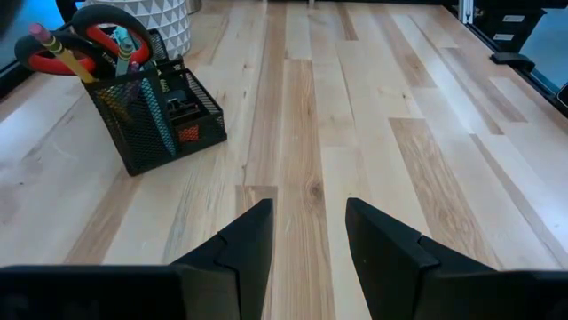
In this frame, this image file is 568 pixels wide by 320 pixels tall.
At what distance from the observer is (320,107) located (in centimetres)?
36.8

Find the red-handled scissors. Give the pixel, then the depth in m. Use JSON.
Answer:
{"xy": [97, 31], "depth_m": 0.192}

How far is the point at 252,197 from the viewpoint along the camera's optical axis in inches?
10.40

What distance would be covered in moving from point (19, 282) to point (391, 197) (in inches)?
10.59

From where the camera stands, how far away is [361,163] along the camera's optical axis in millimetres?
300

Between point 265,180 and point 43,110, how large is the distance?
11.68 inches

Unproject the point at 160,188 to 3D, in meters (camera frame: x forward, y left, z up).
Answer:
(0.269, 0.118, -0.025)

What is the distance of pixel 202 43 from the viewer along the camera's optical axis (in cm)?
49.2

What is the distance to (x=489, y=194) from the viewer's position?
274 mm

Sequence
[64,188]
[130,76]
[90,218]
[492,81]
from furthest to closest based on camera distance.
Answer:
1. [492,81]
2. [64,188]
3. [90,218]
4. [130,76]

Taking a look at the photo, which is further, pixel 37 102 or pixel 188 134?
pixel 37 102

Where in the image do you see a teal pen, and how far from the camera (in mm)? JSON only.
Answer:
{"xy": [164, 124], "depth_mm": 266}

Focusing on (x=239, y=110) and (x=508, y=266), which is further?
(x=239, y=110)

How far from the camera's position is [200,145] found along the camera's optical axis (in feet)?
0.99

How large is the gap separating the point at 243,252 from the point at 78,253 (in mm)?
224

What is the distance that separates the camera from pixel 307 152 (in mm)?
308

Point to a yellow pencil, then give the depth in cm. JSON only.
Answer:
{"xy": [58, 49], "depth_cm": 17.5}

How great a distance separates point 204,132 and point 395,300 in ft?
0.86

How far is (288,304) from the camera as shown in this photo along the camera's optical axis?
0.20 metres

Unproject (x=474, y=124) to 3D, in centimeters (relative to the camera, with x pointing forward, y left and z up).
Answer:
(35.1, -23.2, 4.7)
